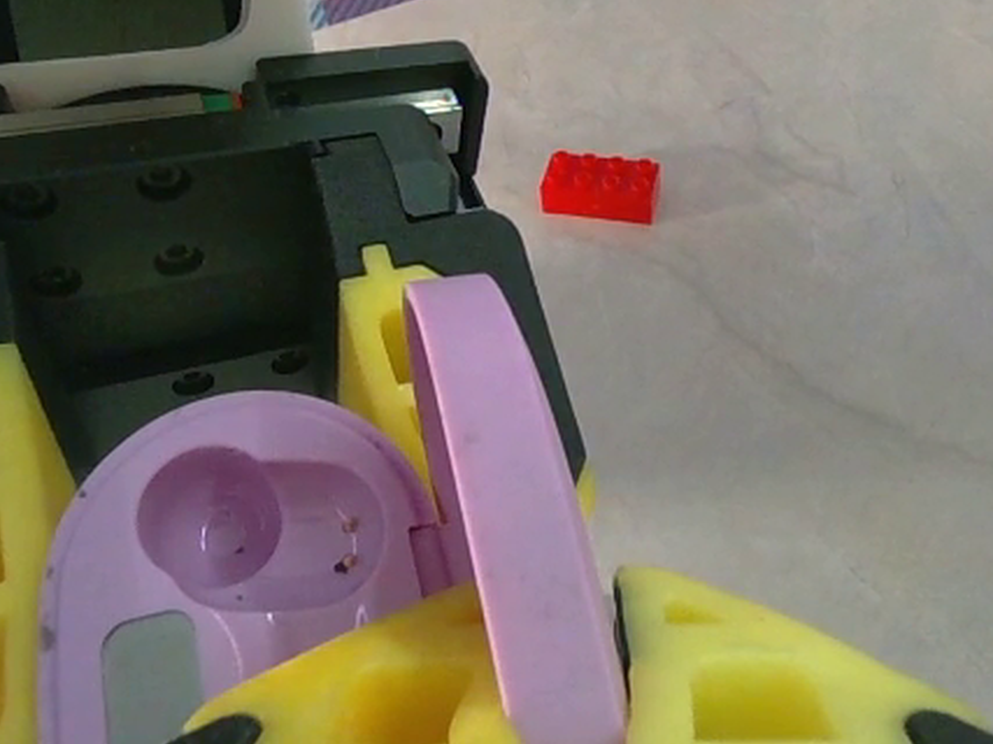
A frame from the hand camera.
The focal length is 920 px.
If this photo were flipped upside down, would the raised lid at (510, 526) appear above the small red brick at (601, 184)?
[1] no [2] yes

[2]

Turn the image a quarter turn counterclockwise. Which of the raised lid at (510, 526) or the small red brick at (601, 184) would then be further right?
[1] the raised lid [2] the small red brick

[1]

